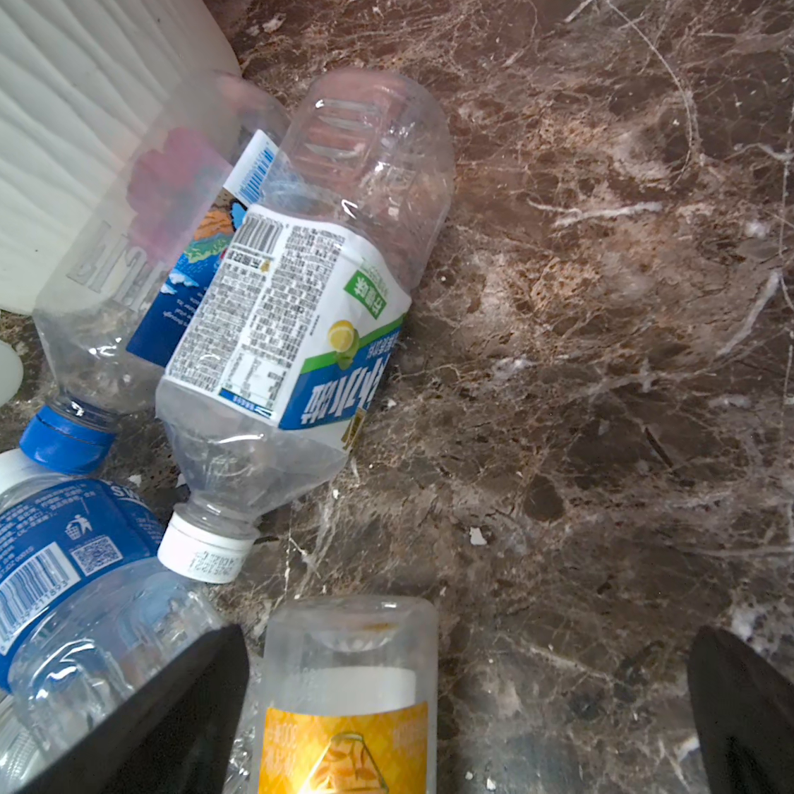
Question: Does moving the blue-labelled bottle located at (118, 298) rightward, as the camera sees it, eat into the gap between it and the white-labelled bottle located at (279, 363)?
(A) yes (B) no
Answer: A

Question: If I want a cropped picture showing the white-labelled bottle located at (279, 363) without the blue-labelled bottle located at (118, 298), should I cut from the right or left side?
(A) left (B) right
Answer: A

